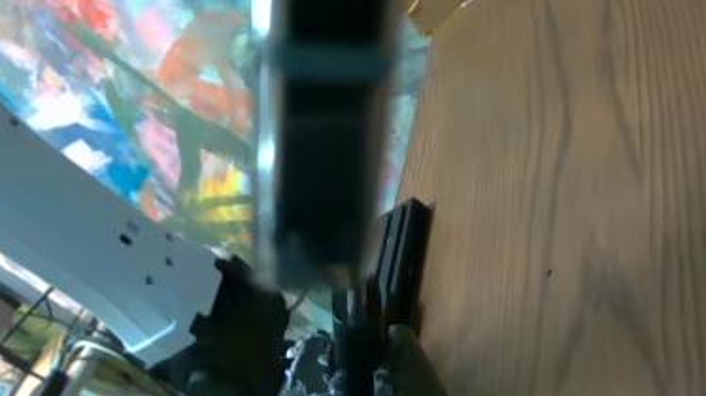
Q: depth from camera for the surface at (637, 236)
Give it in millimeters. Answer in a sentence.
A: The surface at (637, 236) is at a depth of 361 millimeters.
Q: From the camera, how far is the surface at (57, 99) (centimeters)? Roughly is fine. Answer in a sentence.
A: The camera is separated from the surface at (57, 99) by 115 centimeters.
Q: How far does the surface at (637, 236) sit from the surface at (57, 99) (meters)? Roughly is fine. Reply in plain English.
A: Straight-line distance, the surface at (57, 99) to the surface at (637, 236): 1.09 meters.
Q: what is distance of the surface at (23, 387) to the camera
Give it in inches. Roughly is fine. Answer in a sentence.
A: The surface at (23, 387) sits 78 inches from the camera.
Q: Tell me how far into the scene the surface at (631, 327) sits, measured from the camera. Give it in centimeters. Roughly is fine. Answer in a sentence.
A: Relative to the camera, the surface at (631, 327) sits at a depth of 33 centimeters.
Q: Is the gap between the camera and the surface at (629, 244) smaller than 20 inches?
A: yes
